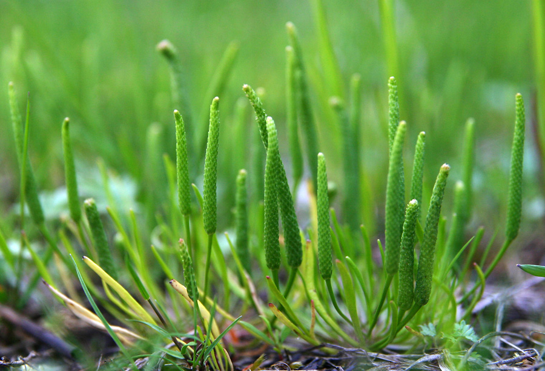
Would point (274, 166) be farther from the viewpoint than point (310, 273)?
nope

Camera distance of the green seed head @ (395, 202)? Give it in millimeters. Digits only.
113

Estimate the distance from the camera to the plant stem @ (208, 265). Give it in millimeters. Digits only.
128

